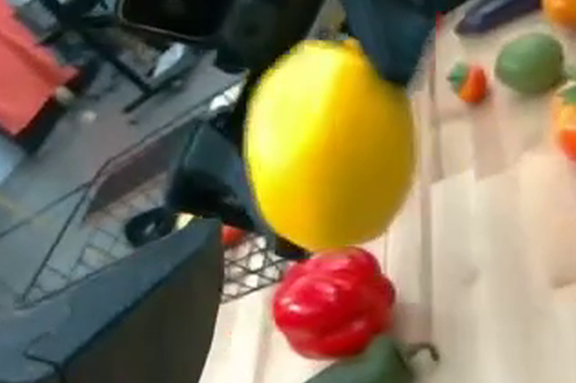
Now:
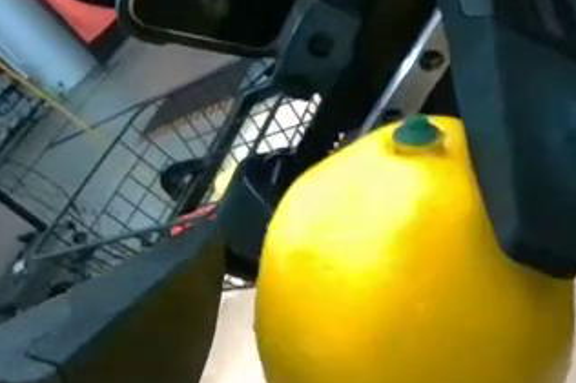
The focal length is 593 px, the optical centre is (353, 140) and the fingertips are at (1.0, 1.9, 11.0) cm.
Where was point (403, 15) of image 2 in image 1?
[300, 12]
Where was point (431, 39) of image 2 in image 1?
[322, 19]
